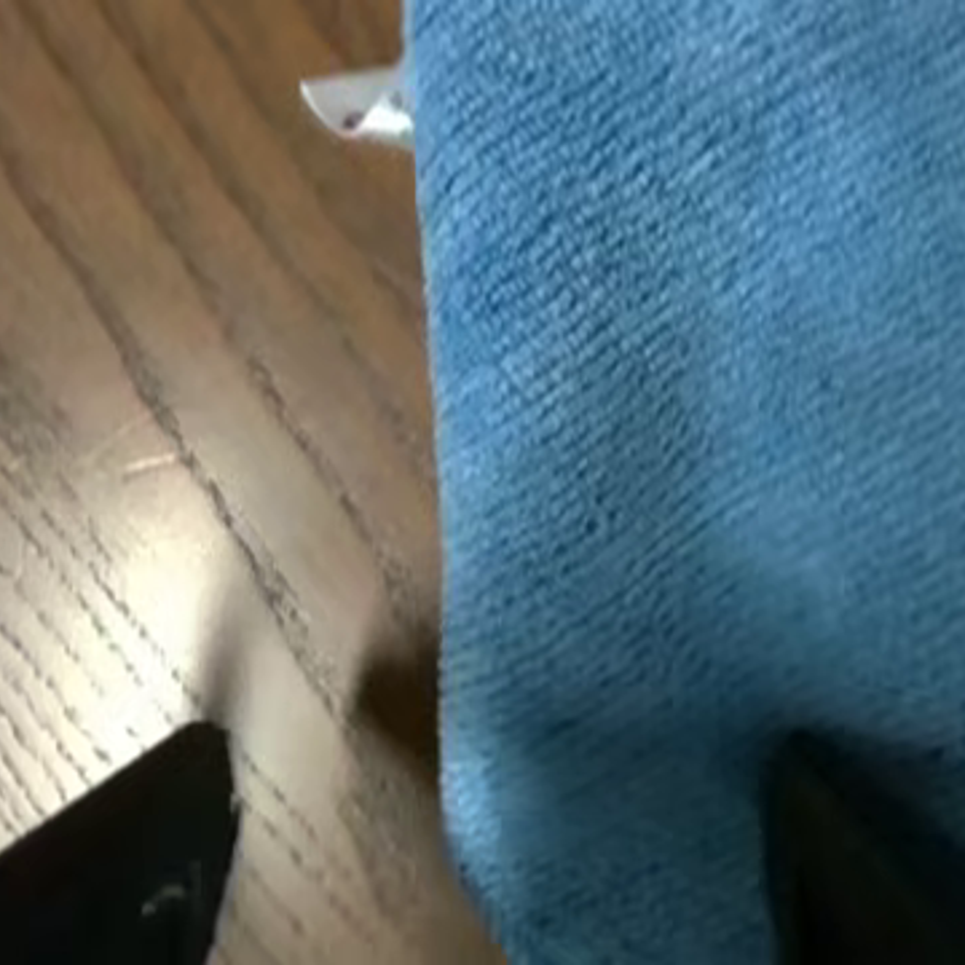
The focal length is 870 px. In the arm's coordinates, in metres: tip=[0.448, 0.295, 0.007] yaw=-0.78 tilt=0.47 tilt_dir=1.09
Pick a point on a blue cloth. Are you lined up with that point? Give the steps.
Blue cloth: at (896, 264)
Spot straight below the gripper: (497, 784)
Offset right in the image ≈ 0.043 m
Offset up in the image ≈ 0.058 m
Image right, in the arm's axes = (cos(yaw), sin(yaw)) = (cos(-0.78), sin(-0.78)) = (0.711, -0.703)
Image up, in the arm's axes = (-sin(yaw), cos(yaw)) = (0.703, 0.711)
Move = offset right · image right + offset up · image up = 0.043 · (0.711, -0.703) + 0.058 · (0.703, 0.711) = (0.071, 0.011) m
Goal = tip + move = (0.448, 0.295) + (0.071, 0.011) = (0.519, 0.306) m
Length of the move = √(0.071² + 0.011²) = 0.072 m
Lined up (within 0.02 m)? 0.072 ≥ 0.02, so no
